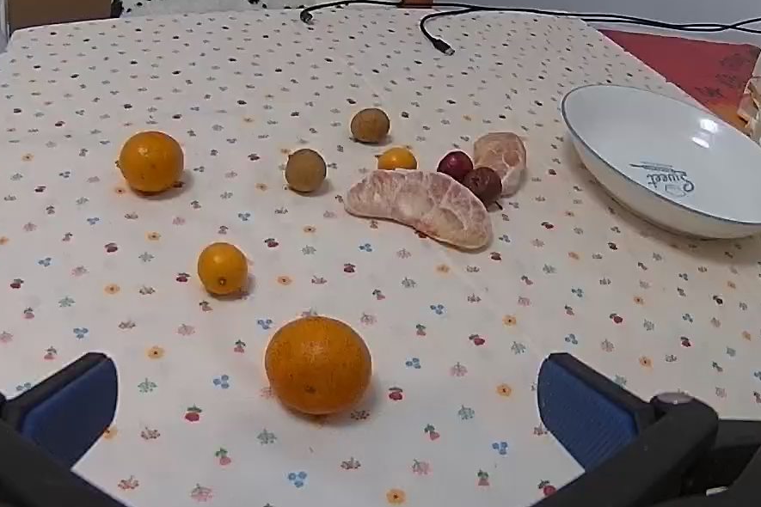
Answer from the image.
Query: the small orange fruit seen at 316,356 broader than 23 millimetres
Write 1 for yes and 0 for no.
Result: 1
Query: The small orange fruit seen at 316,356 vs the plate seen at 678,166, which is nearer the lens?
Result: small orange fruit
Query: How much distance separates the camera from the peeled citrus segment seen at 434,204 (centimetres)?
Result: 38.0
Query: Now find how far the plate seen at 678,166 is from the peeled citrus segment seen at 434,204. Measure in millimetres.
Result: 255
